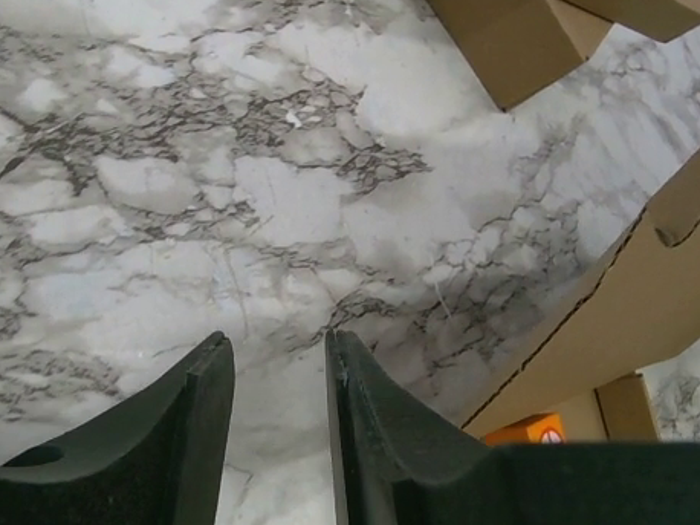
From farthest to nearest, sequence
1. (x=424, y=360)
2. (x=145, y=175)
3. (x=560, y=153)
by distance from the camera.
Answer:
1. (x=560, y=153)
2. (x=424, y=360)
3. (x=145, y=175)

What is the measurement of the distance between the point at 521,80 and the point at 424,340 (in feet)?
0.60

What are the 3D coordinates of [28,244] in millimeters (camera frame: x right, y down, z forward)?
(-107, -6, 192)

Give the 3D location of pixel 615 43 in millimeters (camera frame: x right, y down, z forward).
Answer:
(234, -193, 545)

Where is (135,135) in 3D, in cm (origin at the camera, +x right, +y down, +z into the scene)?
(-8.3, -4.9, 22.7)

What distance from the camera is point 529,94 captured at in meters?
0.38

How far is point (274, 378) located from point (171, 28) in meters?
0.15

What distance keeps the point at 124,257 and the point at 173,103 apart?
71 millimetres

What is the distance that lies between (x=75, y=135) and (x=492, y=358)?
0.767 feet

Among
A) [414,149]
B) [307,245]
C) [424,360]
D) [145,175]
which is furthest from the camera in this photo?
[414,149]

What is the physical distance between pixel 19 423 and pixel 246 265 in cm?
10.2

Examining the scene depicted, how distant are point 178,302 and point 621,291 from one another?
0.15 meters

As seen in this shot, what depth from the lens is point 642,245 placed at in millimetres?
177

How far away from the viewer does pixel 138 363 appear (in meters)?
0.21

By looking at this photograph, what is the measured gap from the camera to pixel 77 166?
210 mm

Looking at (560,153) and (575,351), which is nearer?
(575,351)

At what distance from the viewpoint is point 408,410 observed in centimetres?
9.3

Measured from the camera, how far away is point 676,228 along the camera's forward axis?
0.17 m

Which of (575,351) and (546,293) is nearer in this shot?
(575,351)

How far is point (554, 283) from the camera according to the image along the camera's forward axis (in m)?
0.39

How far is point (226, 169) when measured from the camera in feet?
0.82

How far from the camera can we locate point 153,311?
21.5 cm

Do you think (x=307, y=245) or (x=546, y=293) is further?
(x=546, y=293)
